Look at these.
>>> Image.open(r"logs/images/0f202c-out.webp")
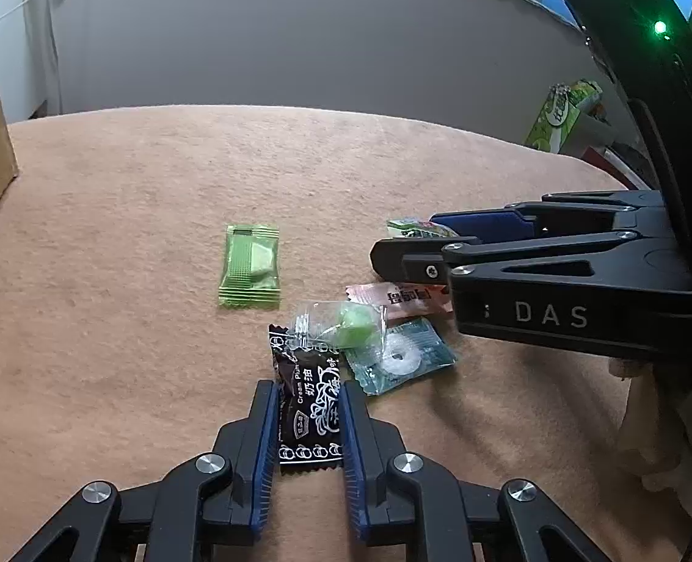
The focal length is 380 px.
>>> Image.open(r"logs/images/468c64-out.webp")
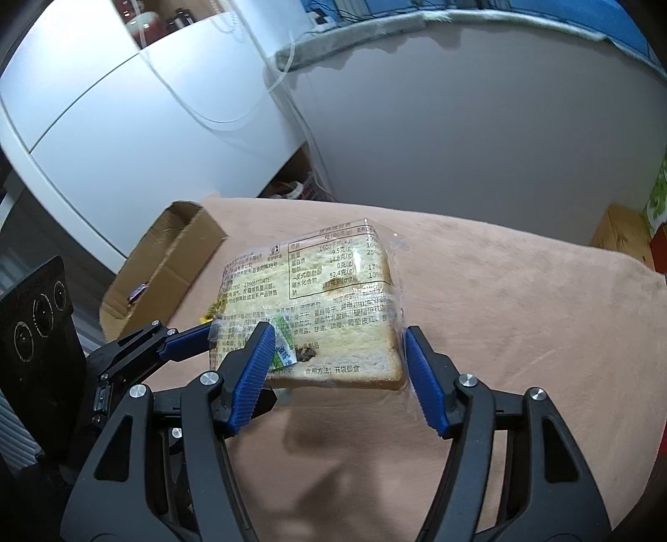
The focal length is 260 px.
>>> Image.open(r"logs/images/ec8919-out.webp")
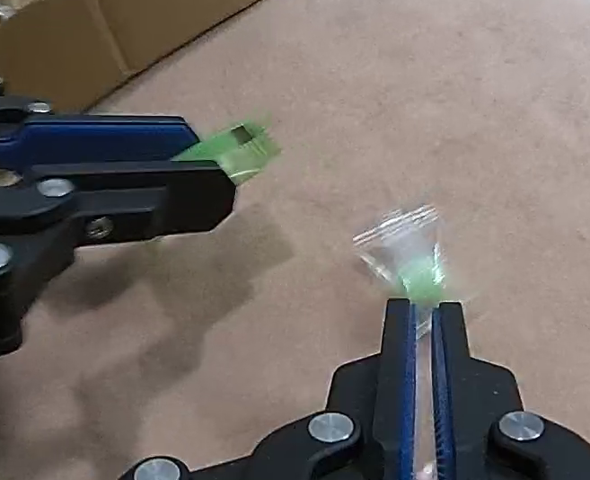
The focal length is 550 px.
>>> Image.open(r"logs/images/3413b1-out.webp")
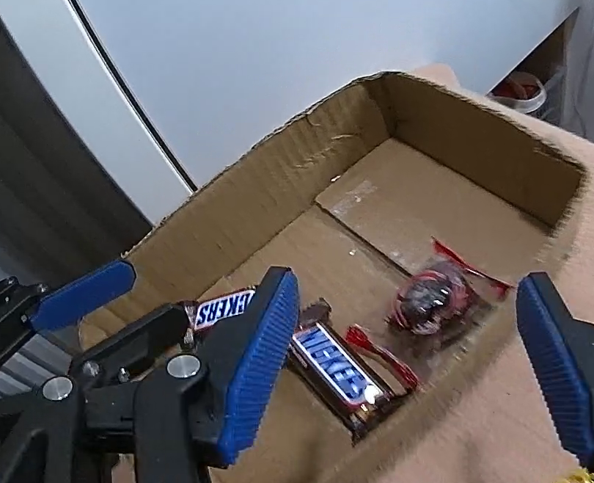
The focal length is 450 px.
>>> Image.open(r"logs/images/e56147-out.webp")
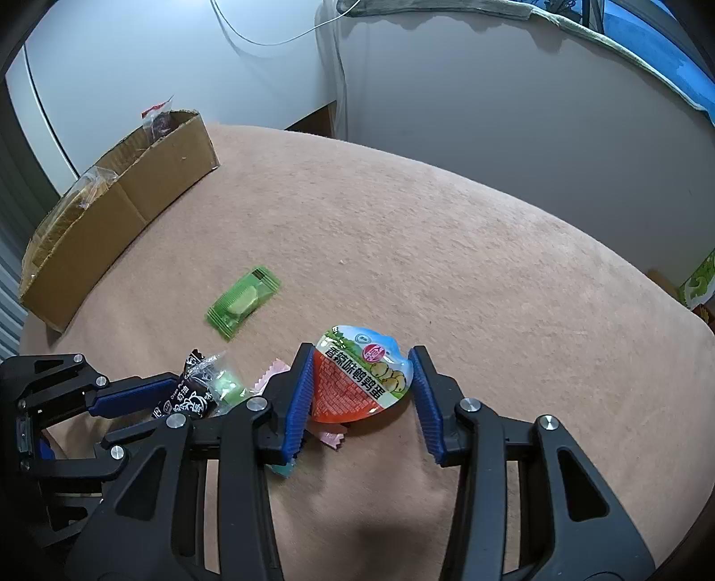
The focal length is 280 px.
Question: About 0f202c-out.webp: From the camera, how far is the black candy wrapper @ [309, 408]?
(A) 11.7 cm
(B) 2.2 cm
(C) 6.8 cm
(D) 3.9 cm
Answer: (A) 11.7 cm

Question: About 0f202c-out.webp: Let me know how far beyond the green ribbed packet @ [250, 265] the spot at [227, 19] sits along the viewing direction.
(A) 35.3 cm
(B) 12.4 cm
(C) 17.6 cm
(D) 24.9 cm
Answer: (A) 35.3 cm

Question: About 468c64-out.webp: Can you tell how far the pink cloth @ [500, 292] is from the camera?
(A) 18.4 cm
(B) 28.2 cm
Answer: (A) 18.4 cm

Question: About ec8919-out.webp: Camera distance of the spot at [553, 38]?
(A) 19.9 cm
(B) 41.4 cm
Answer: (A) 19.9 cm

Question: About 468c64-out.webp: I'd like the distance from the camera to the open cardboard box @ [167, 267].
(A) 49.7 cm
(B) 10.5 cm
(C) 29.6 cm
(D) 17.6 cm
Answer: (C) 29.6 cm

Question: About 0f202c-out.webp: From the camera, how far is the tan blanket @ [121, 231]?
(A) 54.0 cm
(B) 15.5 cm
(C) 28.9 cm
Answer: (B) 15.5 cm

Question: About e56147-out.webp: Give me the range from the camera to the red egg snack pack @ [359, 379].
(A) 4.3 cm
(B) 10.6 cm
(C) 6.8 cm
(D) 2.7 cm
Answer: (B) 10.6 cm

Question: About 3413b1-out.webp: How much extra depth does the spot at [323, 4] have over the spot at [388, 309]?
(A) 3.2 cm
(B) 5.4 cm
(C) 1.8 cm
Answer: (B) 5.4 cm

